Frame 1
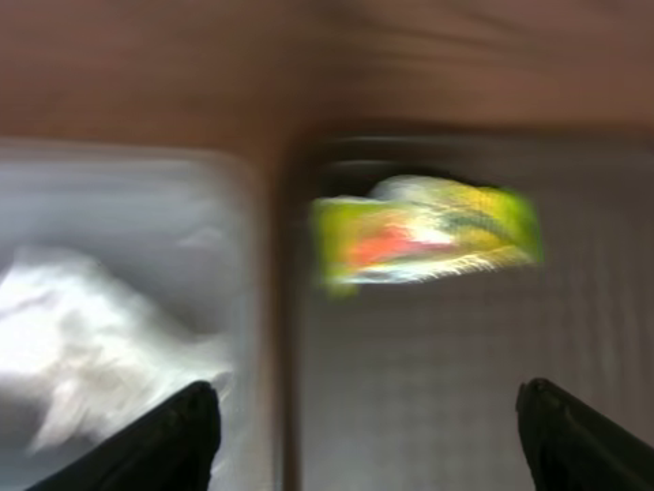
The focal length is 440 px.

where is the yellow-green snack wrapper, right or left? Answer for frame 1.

right

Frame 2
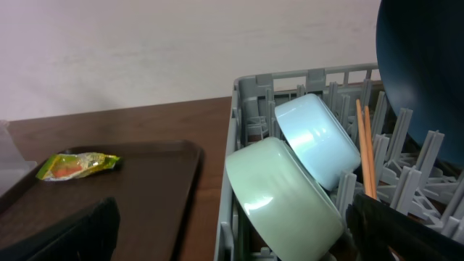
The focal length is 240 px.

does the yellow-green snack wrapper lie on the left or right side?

left

